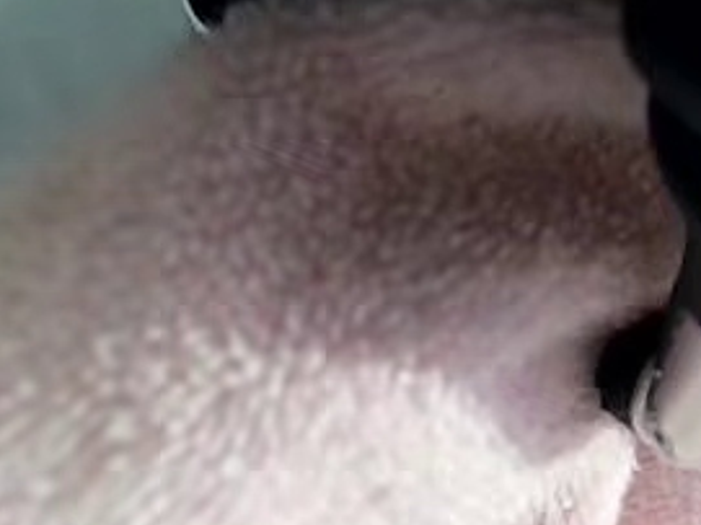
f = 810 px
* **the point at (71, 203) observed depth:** 0.126 m
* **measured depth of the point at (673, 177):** 0.077 m
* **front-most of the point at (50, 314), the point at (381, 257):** The point at (381, 257)
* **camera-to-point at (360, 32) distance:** 0.107 m
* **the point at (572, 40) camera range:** 0.098 m
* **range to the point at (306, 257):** 0.113 m
